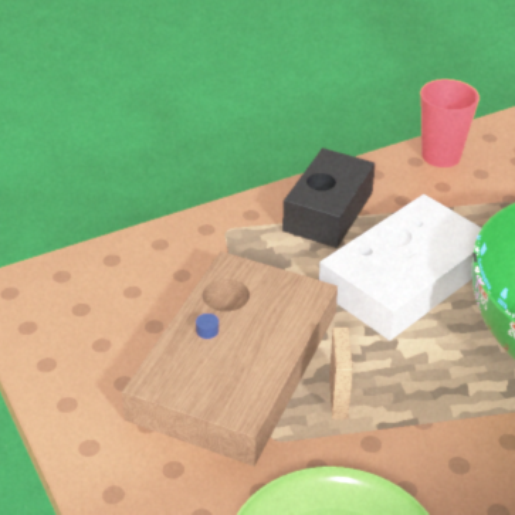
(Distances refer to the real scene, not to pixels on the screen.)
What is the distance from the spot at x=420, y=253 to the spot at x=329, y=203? 11.6cm.
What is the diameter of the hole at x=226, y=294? 4.6cm.
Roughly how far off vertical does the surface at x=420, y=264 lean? 89 deg.
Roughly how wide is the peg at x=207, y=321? 2.1cm.
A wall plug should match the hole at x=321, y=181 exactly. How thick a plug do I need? 3.2cm.
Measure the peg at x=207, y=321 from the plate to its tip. 1.2cm.
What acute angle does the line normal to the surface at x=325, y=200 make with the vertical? 0 deg.
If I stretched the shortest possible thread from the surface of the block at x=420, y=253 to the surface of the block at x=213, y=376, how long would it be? 1.1cm.
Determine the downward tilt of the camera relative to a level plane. 41 deg.
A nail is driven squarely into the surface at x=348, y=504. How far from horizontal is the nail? 75 deg.
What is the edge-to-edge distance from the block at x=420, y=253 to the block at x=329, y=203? 3.2cm.
